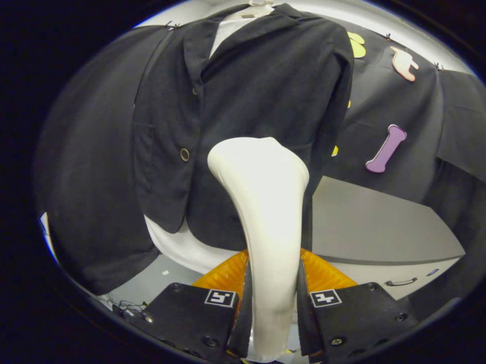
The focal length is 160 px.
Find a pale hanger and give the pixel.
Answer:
(258,8)

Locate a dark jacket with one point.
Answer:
[253,101]

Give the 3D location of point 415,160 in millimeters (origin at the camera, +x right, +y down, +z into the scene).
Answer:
(857, -142, 461)

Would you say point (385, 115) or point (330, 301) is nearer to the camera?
point (330, 301)

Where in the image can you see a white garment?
(187, 250)

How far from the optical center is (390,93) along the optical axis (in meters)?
0.382

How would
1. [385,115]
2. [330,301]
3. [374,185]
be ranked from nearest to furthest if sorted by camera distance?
1. [330,301]
2. [385,115]
3. [374,185]

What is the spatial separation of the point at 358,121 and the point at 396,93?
30.3cm

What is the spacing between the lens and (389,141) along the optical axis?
0.508 meters

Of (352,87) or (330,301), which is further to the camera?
(352,87)

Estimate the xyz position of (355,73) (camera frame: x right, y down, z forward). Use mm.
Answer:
(444, -564, 414)

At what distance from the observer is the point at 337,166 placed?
66.1cm

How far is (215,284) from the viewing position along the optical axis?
0.078 metres

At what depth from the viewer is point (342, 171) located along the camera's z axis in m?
0.667

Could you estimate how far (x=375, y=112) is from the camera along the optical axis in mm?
472

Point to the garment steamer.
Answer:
(263,212)

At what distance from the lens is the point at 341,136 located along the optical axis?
0.589 metres

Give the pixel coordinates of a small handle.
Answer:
[403, 283]

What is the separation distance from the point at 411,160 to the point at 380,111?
0.346 metres

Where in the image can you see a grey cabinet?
[379, 227]

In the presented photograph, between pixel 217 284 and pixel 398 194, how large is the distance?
0.988 m

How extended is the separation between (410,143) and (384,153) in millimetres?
179

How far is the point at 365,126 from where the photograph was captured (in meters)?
0.524
